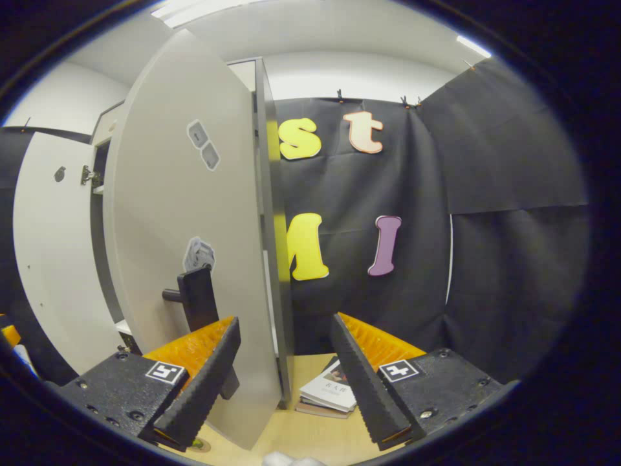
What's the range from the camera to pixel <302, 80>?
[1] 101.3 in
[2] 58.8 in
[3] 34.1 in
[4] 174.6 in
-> [3]
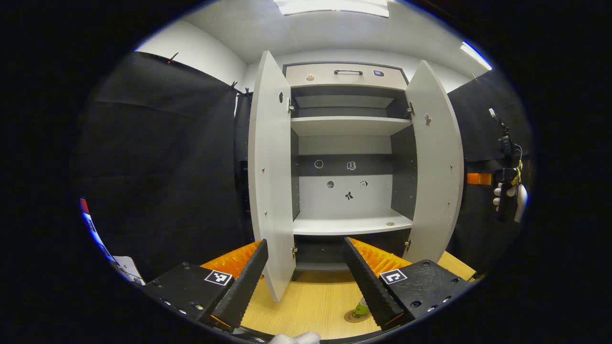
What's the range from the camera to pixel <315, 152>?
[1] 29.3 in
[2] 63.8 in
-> [1]
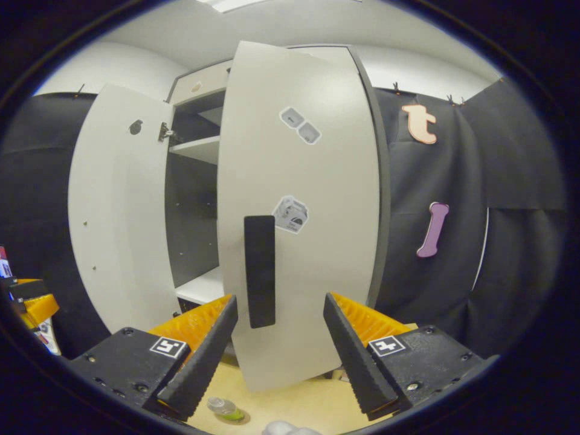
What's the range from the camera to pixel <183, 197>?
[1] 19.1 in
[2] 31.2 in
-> [1]
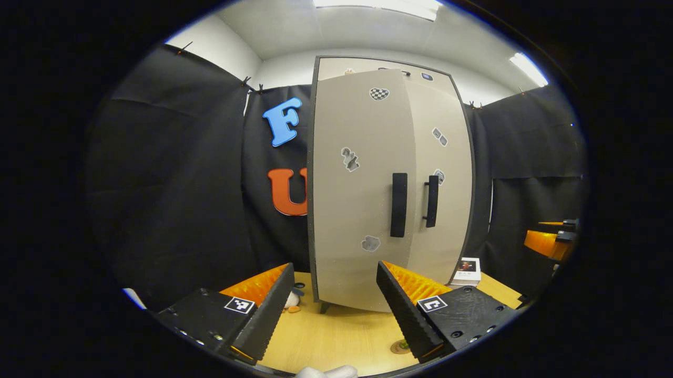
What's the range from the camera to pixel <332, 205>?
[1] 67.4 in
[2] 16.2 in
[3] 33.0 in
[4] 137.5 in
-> [2]
